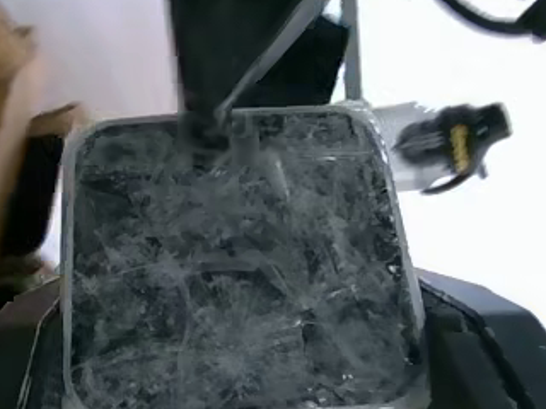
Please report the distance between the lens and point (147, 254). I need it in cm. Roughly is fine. Roughly 8 cm.
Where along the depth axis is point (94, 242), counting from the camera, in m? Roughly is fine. 0.08 m from the camera.
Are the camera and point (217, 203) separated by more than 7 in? No.
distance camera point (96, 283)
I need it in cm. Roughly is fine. It's 8 cm away.
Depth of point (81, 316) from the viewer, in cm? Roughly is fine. That's 8 cm.
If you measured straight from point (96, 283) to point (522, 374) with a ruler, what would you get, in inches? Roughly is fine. My estimate is 2 in.
